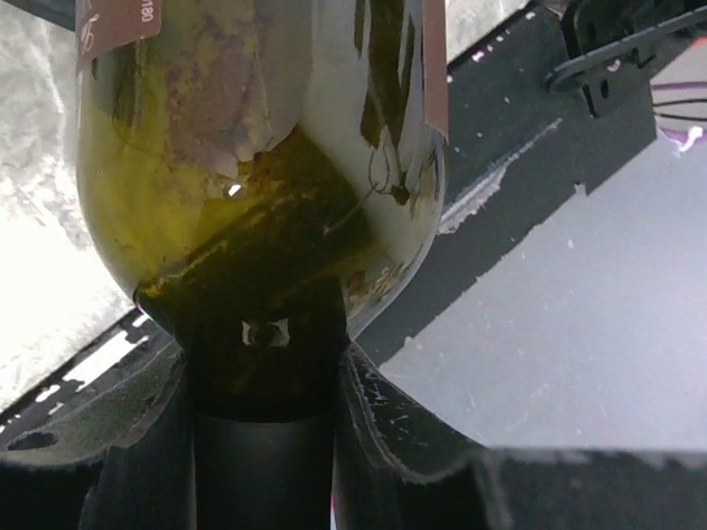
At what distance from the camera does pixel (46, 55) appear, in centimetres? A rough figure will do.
20
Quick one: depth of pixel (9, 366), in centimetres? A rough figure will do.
22
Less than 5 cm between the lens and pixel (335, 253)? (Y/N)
N
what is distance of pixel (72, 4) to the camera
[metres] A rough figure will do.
0.19
